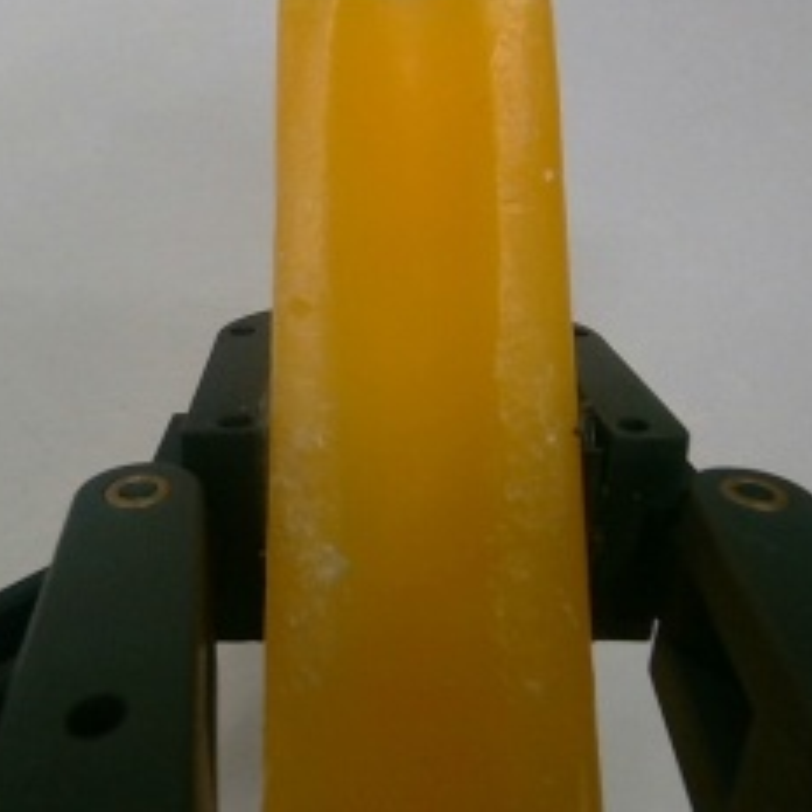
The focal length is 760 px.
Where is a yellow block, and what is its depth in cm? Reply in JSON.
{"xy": [428, 610], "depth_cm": 7.4}
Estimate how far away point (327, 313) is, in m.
0.082
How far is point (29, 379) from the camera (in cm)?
17.5
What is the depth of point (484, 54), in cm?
8.9
